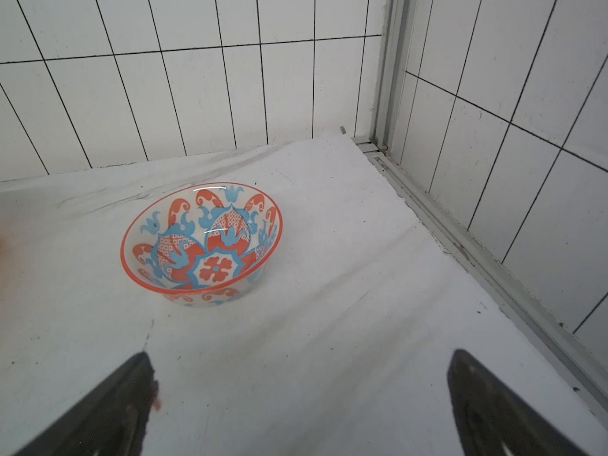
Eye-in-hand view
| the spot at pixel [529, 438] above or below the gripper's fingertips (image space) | below |
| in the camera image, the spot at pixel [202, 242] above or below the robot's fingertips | above |
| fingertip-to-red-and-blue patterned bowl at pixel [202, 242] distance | 0.205m |
